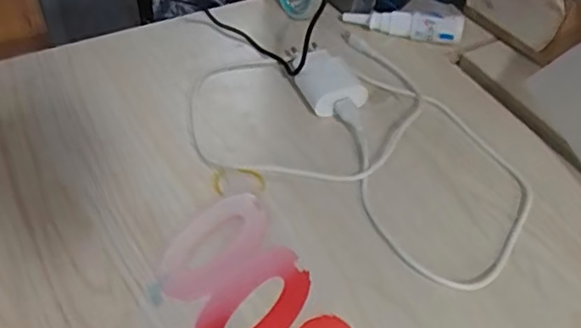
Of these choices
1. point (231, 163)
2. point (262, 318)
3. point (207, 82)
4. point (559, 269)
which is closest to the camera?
point (262, 318)

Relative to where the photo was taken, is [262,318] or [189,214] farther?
[189,214]

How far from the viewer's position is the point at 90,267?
0.35 metres

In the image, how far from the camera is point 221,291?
34.2cm

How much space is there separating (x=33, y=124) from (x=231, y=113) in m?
0.14

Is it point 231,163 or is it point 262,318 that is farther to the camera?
point 231,163

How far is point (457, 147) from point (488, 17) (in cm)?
18.0

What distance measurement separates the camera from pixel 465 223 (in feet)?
1.26

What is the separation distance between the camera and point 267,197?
1.278 feet

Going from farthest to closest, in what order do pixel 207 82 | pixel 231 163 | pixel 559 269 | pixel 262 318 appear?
pixel 207 82
pixel 231 163
pixel 559 269
pixel 262 318

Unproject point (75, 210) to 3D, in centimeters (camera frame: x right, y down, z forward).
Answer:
(-13.3, 2.9, 37.4)

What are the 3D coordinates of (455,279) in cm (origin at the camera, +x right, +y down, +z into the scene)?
(9.7, 6.7, 35.2)

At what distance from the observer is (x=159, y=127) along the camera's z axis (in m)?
0.41

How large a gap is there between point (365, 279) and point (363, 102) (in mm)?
153

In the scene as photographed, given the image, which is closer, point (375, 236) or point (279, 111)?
point (375, 236)

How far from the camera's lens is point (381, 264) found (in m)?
0.36

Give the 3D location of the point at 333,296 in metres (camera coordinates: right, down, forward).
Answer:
(0.025, 0.076, 0.347)

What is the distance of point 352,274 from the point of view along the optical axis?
0.36 m

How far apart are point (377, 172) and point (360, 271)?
7.7 cm

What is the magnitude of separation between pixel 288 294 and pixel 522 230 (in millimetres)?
156

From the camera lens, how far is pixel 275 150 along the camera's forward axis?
0.43 meters

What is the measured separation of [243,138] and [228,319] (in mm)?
143

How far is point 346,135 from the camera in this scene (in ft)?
1.45
